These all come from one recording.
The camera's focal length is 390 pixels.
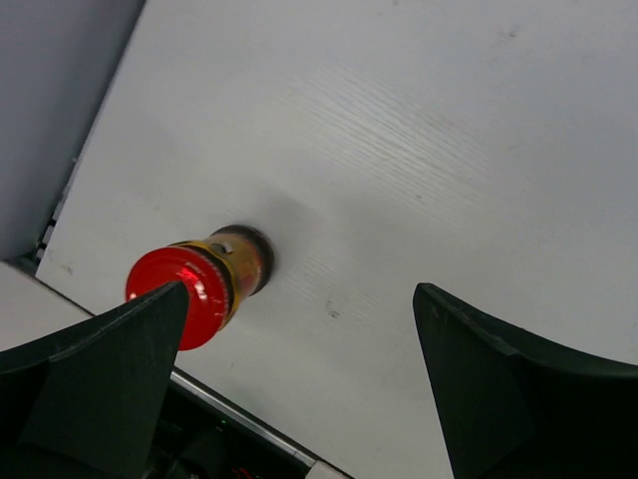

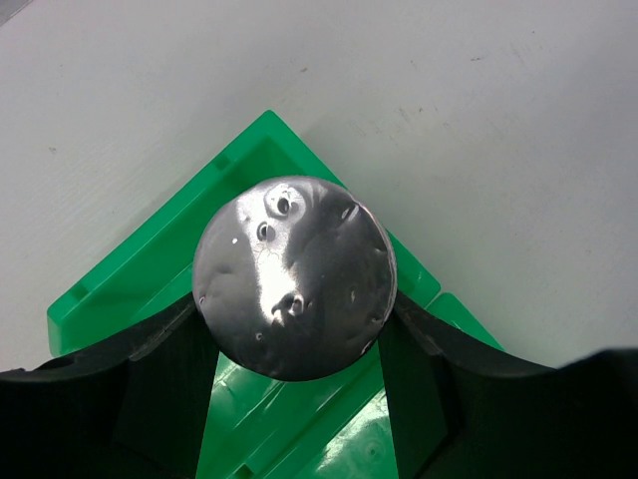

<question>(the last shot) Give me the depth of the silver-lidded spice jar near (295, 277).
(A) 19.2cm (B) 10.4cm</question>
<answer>B</answer>
